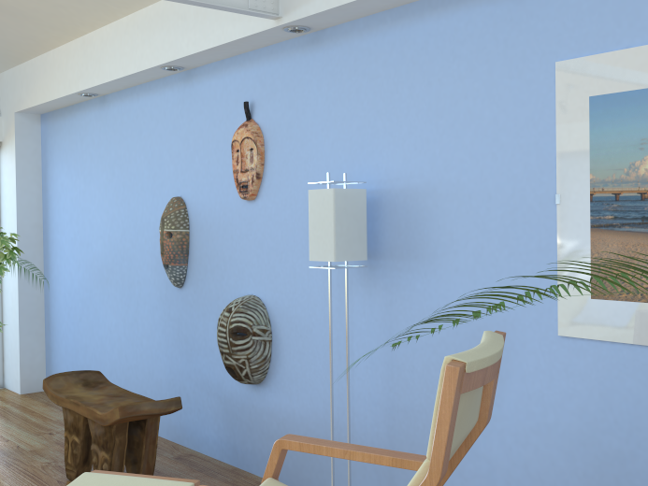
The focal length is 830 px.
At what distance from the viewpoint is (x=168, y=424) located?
16.8 ft

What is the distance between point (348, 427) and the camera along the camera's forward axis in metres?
3.55

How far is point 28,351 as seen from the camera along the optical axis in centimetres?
668

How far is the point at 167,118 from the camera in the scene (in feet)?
16.5

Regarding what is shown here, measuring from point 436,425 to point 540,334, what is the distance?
1055 mm

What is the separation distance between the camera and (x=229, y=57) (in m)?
4.46

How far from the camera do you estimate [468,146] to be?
3120 mm

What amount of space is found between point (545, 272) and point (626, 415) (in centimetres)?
55

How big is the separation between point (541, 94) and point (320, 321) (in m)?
1.57

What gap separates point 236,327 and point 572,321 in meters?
1.92

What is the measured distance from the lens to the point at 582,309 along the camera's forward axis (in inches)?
107

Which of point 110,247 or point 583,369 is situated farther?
point 110,247

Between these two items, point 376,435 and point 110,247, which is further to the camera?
point 110,247

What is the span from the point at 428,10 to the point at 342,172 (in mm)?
827

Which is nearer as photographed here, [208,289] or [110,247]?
[208,289]

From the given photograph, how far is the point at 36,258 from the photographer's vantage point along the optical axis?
6.71 metres

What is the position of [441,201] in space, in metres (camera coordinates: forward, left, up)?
(3.24, -0.46, 0.16)

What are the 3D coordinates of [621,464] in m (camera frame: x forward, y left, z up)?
(2.63, -0.96, -0.72)

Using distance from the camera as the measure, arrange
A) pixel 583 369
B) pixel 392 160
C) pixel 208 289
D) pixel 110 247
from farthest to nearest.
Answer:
pixel 110 247, pixel 208 289, pixel 392 160, pixel 583 369

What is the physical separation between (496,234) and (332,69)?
1218mm

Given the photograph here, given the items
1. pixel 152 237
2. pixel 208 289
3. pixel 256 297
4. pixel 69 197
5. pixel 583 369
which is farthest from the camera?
pixel 69 197

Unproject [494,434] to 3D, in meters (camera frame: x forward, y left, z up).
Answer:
(3.06, -0.63, -0.71)

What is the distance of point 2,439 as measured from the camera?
5.25 metres
